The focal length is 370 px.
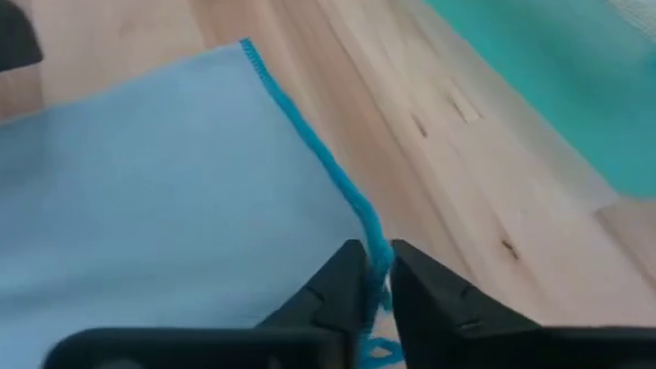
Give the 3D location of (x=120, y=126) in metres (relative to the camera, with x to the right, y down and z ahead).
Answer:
(-0.105, -0.030, 0.189)

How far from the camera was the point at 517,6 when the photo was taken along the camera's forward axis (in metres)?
0.233

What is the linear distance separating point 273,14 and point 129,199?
140mm

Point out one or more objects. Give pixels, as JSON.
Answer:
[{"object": "teal hem", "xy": [365, 239]}]

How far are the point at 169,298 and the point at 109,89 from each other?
0.390 feet

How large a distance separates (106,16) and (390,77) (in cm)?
17.2

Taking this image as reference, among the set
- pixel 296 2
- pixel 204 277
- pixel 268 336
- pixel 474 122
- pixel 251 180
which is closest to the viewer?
pixel 268 336

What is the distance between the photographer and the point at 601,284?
16.5 cm

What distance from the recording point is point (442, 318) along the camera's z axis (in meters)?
0.063

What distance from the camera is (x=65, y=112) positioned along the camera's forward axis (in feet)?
0.628

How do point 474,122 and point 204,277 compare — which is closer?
point 204,277

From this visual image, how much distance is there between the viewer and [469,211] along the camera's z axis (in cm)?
17.8

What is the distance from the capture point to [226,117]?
19.5 centimetres

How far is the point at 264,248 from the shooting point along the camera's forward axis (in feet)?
0.541

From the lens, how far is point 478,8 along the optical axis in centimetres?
23.4

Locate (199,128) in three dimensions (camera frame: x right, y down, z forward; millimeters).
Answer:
(-66, -29, 191)

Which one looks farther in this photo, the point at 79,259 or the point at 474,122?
the point at 474,122

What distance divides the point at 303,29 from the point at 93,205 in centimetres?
15.0
